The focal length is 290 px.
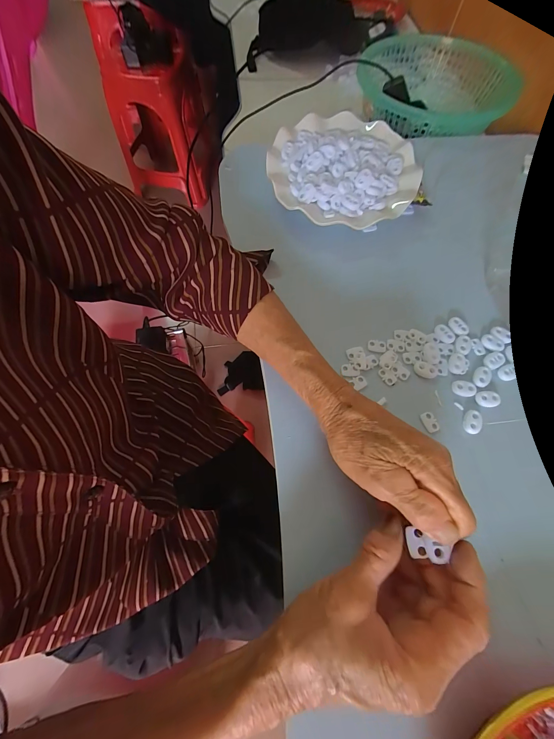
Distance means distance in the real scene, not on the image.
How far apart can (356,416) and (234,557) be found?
0.257 meters

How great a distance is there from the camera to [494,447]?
1.036ft

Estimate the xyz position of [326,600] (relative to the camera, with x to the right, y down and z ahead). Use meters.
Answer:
(0.029, 0.134, 0.169)

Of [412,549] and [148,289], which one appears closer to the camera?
[412,549]

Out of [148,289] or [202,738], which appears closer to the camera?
[202,738]

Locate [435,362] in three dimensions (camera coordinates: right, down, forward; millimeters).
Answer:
(156, -7, 287)

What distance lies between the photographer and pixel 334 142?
34.7cm

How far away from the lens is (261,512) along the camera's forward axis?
0.390 metres

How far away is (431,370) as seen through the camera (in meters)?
0.283

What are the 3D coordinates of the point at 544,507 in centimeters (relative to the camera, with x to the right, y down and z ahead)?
(26.3, 13.6, 28.7)

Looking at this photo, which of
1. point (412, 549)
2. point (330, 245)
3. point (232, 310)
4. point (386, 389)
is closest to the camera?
point (412, 549)

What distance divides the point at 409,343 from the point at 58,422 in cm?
30.8

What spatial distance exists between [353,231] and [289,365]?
0.635 ft

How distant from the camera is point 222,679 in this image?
0.179 metres

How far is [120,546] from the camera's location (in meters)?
0.264

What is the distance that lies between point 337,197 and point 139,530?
0.400 meters

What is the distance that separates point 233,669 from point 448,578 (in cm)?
14.4

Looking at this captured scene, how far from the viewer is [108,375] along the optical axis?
0.830 ft

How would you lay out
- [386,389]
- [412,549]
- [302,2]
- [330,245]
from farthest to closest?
[302,2] → [330,245] → [386,389] → [412,549]

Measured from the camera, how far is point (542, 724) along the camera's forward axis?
0.188 m

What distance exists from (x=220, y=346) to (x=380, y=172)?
32.64 inches

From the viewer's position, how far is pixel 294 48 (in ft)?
1.880

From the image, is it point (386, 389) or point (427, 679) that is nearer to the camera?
point (427, 679)
